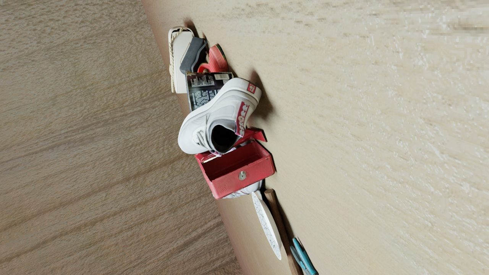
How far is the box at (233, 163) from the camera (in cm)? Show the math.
Edges: (201, 169), (266, 140)
Actual size ≈ 16.9 cm
Size in the image = √((266 - 201)² + (169 - 140)²) = 71 px
Focal length ≈ 350 px
Depth = focal length × actual size / size in the image = 350 × 16.9 / 71 = 83.3 cm
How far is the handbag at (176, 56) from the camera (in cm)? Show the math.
Edges: (180, 26), (180, 93)
Actual size ≈ 21.7 cm
Size in the image = 93 - 26 = 67 px
Depth = focal length × actual size / size in the image = 350 × 21.7 / 67 = 113.4 cm
